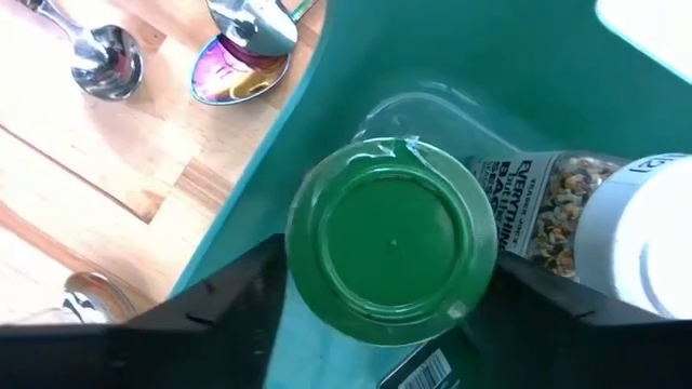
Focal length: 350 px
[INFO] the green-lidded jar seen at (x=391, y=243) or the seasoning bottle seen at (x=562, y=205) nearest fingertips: The green-lidded jar.
